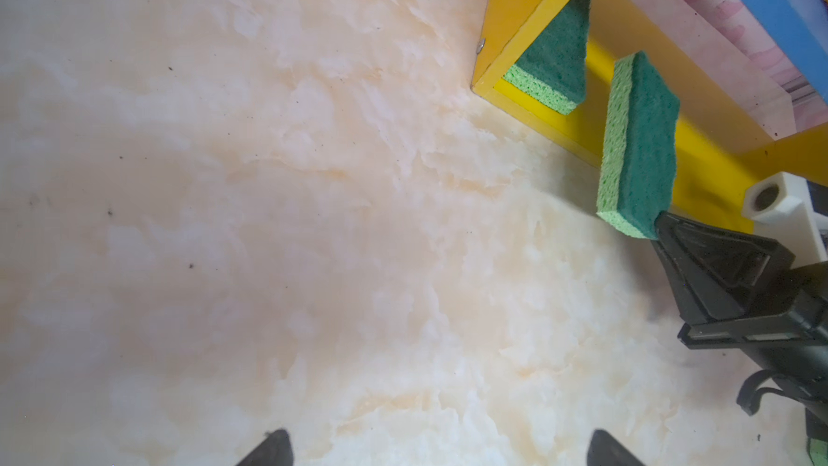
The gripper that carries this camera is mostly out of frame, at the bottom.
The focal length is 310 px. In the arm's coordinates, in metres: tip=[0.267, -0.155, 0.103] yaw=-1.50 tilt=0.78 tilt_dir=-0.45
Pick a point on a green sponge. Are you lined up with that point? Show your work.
Green sponge: at (643, 104)
Where the gripper would land if lowered vertically: (359, 395)
Gap right in the image ≈ 0.186 m
Gap up in the image ≈ 0.188 m
Image right, in the arm's axes = (cos(yaw), sin(yaw)) = (cos(-1.50), sin(-1.50)) = (0.071, -0.997)
Image up, in the arm's axes = (-sin(yaw), cos(yaw)) = (0.997, 0.071)
Move = gap right · image right + gap up · image up = 0.186 · (0.071, -0.997) + 0.188 · (0.997, 0.071) = (0.201, -0.172) m
New position = tip + move = (0.267, -0.155) + (0.201, -0.172) = (0.468, -0.327) m
Length of the move = √(0.201² + (-0.172)²) = 0.265 m
Lined up (within 0.02 m)? 0.265 ≥ 0.02, so no
